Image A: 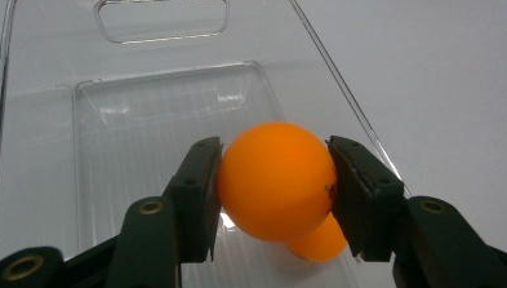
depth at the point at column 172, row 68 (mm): 234
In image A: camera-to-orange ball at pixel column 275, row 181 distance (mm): 80
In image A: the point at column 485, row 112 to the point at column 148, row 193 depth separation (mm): 91
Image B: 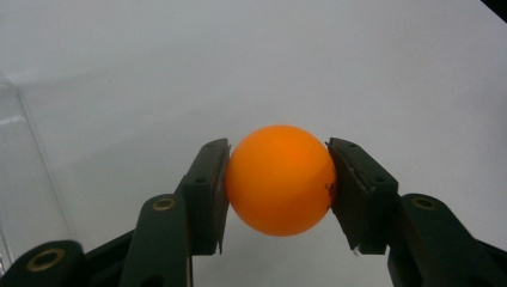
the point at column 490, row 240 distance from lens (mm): 211
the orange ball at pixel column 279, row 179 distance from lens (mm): 79
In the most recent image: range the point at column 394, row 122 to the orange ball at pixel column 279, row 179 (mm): 204
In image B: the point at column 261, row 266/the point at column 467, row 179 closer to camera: point at column 261, row 266
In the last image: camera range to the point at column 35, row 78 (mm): 175
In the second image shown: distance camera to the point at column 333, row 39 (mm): 267
